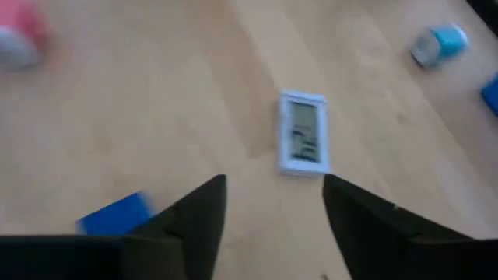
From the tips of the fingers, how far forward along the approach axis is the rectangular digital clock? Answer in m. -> 0.075
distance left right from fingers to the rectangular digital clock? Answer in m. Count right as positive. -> 0.028
